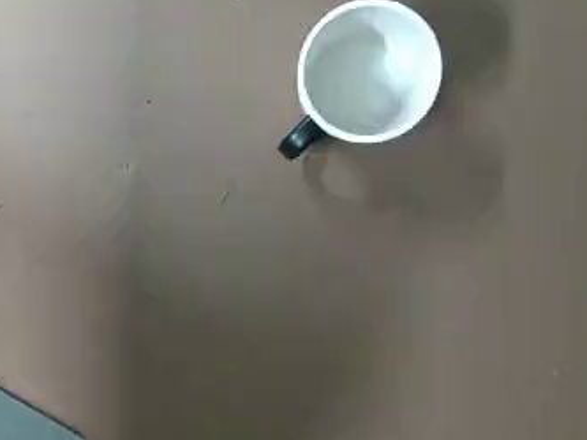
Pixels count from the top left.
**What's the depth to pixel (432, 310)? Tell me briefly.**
Depth: 57.9 centimeters.

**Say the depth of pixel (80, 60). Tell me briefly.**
Roughly 54.5 centimeters.

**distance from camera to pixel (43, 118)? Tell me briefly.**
Close to 54.8 centimeters.

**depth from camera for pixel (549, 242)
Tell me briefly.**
Looks like 57.8 centimeters.

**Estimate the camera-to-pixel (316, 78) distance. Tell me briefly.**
54.3 centimeters, roughly.

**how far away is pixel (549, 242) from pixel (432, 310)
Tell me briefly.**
~10.5 centimeters

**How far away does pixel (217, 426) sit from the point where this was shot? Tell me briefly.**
It's about 57.9 centimeters away.

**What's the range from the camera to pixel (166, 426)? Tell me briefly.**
It's 57.7 centimeters away.

